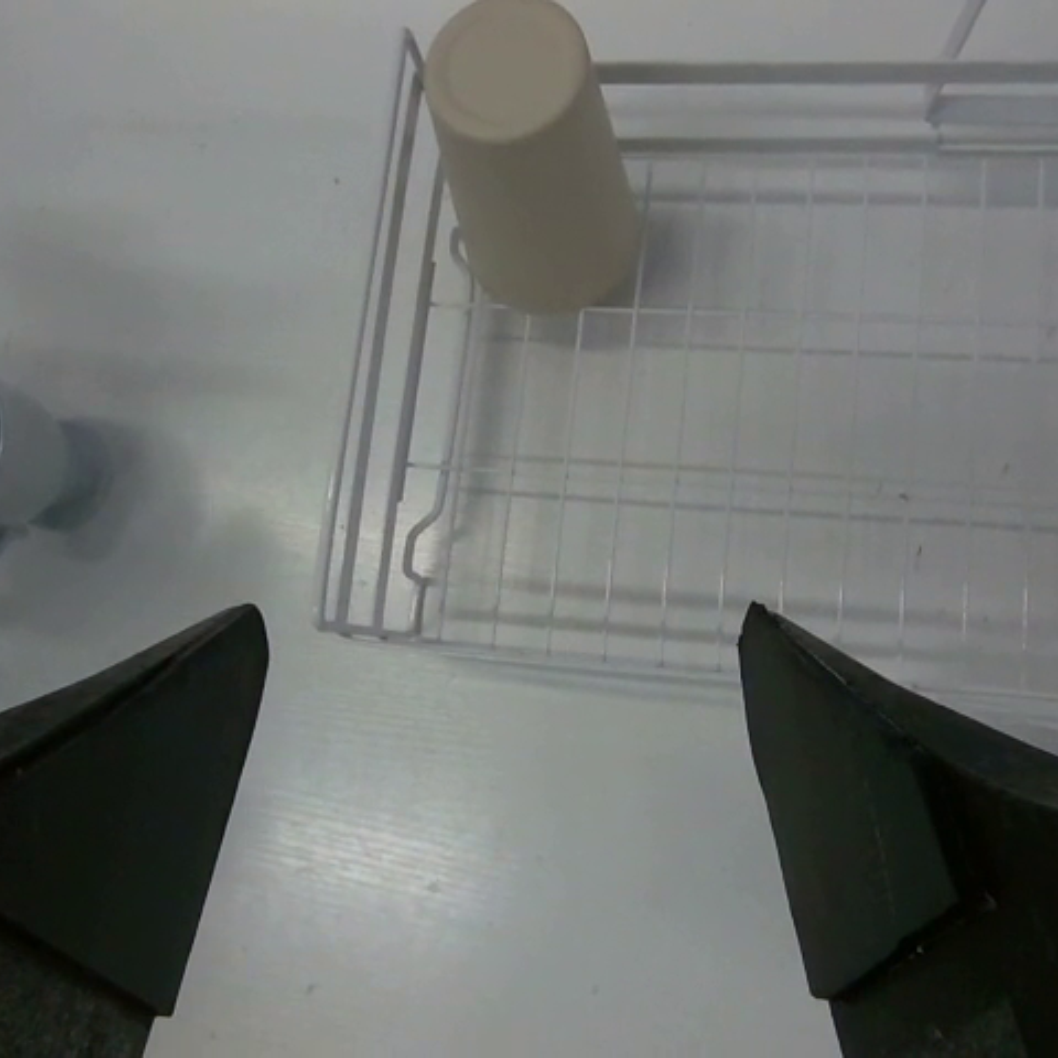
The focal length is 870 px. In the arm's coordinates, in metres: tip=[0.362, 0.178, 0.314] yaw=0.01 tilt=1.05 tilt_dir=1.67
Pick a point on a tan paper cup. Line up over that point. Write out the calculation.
Tan paper cup: pixel (530, 155)
Where the gripper would land: (619, 660)
Gap right in the image ≈ -0.018 m
Gap up in the image ≈ 0.181 m
Image right, in the arm's axes = (cos(yaw), sin(yaw)) = (cos(0.01), sin(0.01)) = (1.000, 0.010)
Image up, in the arm's axes = (-sin(yaw), cos(yaw)) = (-0.010, 1.000)
Move = gap right · image right + gap up · image up = -0.018 · (1.000, 0.010) + 0.181 · (-0.010, 1.000) = (-0.020, 0.181) m
Target = tip + move = (0.362, 0.178) + (-0.020, 0.181) = (0.342, 0.359) m
Distance to move = √((-0.020)² + 0.181²) = 0.182 m
Lined up before the move (within 0.02 m)? 0.182 ≥ 0.02, so no
